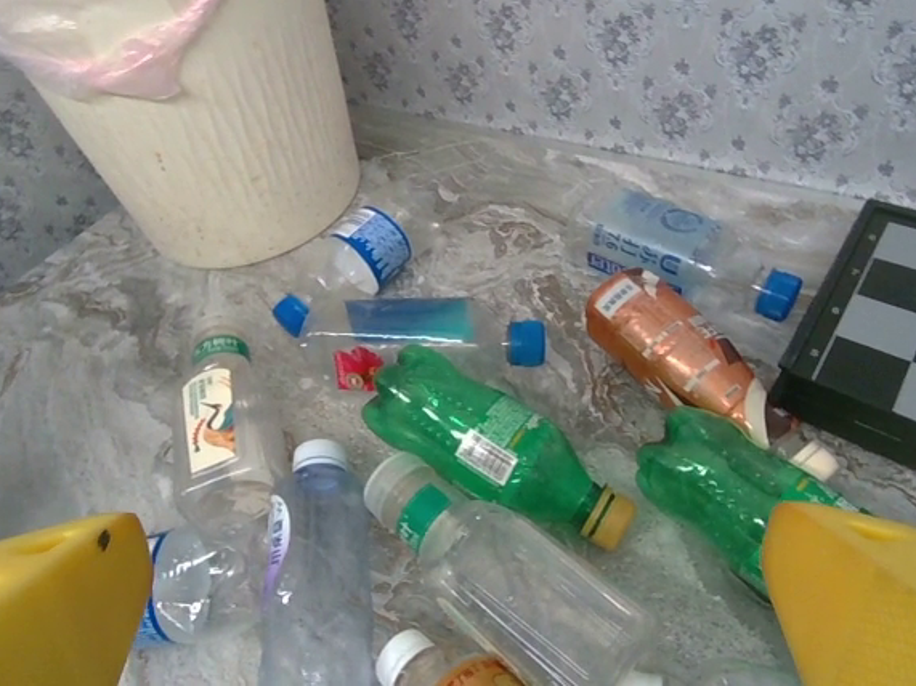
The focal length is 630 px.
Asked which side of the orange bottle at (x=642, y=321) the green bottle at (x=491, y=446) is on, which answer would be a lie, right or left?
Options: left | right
right
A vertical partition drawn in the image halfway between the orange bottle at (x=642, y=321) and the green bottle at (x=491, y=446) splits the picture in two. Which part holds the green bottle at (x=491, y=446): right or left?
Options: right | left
left
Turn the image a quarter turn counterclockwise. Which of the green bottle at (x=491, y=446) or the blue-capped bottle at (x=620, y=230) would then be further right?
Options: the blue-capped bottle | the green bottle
the green bottle
